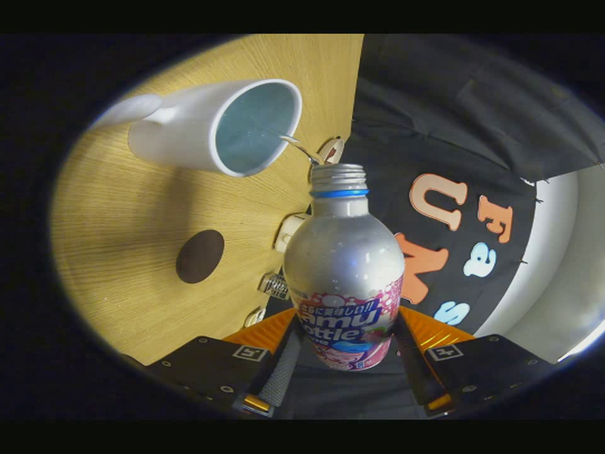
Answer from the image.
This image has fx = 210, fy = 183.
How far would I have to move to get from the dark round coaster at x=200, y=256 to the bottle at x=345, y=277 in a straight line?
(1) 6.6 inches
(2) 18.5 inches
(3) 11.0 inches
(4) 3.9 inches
(3) 11.0 inches
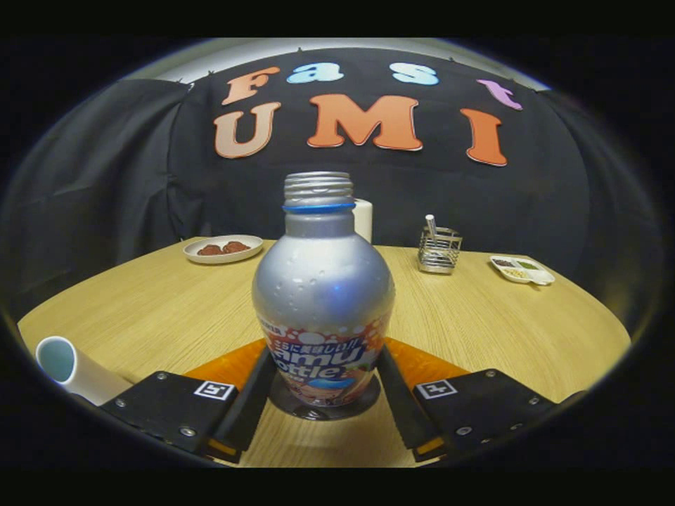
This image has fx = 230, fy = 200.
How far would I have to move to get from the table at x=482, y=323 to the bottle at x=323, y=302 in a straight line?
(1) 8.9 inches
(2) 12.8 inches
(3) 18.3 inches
(2) 12.8 inches
